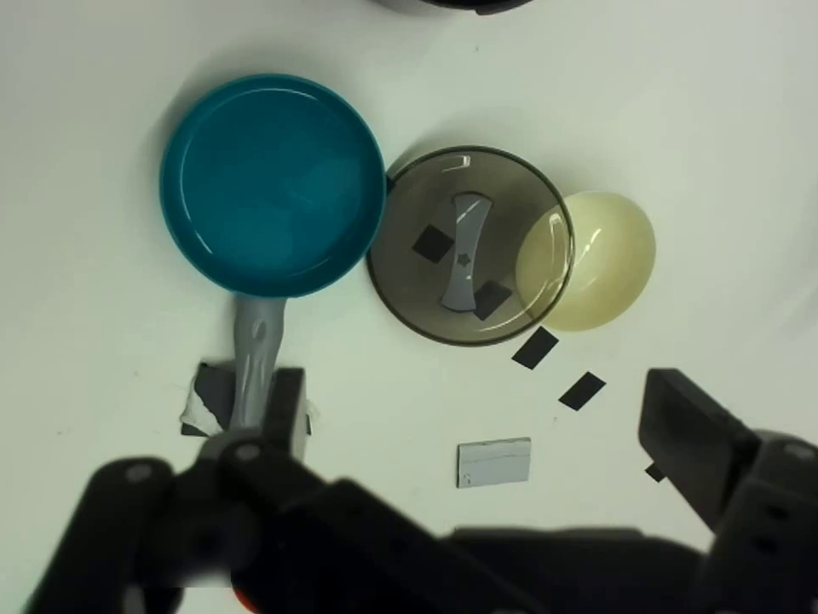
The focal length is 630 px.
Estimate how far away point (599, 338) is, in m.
0.409
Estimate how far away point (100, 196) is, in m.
0.329
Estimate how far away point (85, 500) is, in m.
0.102
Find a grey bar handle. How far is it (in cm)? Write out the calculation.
Location: (469, 203)
Opposite edges: (460, 311), (473, 193)
Size in pixels = sqrt((473 - 460)^2 + (311 - 193)^2) = 119 px
True size: about 7.0 cm
Distance from the camera = focal length * true size / size in pixels = 630 * 7.0 / 119 = 37.1 cm
